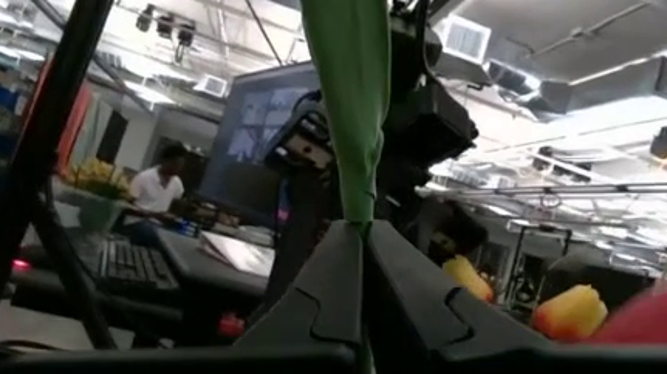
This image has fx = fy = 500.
Hey, which is nearer the camera, point (333, 257) or point (520, 23)?
point (333, 257)

How much distance separates the camera from point (423, 61) in metres? Number only.
0.40

From this vantage point, how far off is point (666, 37) in metres? Number only.
3.35

Determine whether point (615, 181) or point (475, 11) is closer to the camera.
point (475, 11)

Estimate, in the real 3D scene, the distance from point (475, 11) to point (520, 23). Measure in metres. Number only.
0.34

Please tell me the depth of point (663, 187) as seen from the camera. Measure in metres. Number only.
4.72

